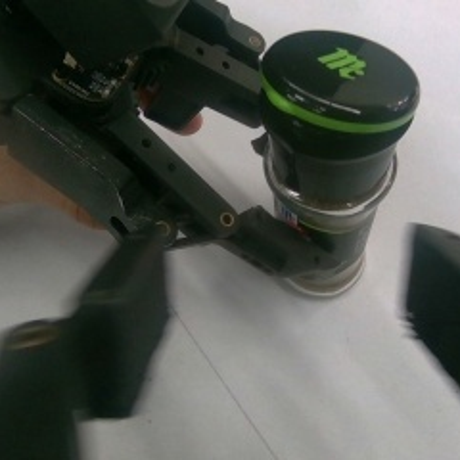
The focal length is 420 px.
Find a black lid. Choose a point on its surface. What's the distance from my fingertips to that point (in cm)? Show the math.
Where the fingertips would meet: pixel (283, 253), depth ≈ 11.2 cm
Black lid: pixel (340, 83), depth ≈ 10.0 cm
Ahead = object depth - fingertip depth = 10.0 - 11.2 = -1.2 cm
Right of the fingertips ≈ 1.3 cm
Down from the fingertips ≈ -4.2 cm
Total distance = sqrt(ahead^2 + right^2 + down^2) = sqrt((-1.2)^2 + 1.3^2 + (-4.2)^2) = 4.6 cm
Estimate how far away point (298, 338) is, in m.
0.183
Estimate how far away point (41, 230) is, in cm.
22.2
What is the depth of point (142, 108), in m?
0.169
